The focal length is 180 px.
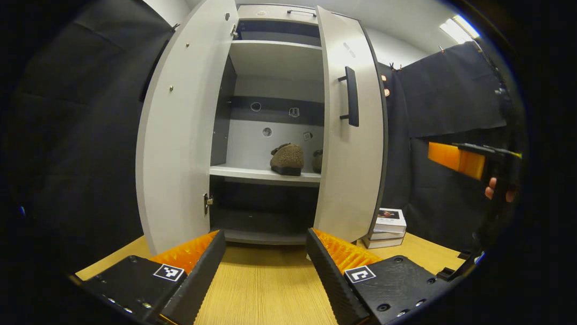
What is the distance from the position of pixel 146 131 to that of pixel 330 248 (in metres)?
0.234

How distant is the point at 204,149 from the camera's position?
1.225 feet

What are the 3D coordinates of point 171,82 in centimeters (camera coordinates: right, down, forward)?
(-16.5, -12.9, 17.7)

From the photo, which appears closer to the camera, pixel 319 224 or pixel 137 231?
pixel 319 224

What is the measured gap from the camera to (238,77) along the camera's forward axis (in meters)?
0.654

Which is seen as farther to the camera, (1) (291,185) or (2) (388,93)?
(2) (388,93)

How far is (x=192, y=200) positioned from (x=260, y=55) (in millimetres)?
562

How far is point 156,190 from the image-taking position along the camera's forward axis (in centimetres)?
17.9

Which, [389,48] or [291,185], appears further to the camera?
[389,48]

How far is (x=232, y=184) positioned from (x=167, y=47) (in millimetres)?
599

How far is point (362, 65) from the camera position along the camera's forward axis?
1.163ft

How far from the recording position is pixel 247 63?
54.6cm

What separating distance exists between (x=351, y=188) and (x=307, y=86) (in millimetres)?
579

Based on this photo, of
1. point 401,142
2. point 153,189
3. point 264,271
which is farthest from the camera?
point 401,142

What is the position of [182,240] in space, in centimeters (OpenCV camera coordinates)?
(-19.5, 17.1, 24.7)

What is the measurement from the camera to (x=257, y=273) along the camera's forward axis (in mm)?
389

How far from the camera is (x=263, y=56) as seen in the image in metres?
0.496

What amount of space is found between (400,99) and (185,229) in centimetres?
156.2

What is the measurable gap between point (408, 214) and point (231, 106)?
5.178 ft

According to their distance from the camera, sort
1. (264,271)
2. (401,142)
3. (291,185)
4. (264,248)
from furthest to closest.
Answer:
1. (401,142)
2. (291,185)
3. (264,248)
4. (264,271)

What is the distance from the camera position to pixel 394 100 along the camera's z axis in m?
1.111

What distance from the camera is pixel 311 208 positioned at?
71.8cm

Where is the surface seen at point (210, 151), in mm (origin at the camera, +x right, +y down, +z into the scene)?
(-208, -32, 423)
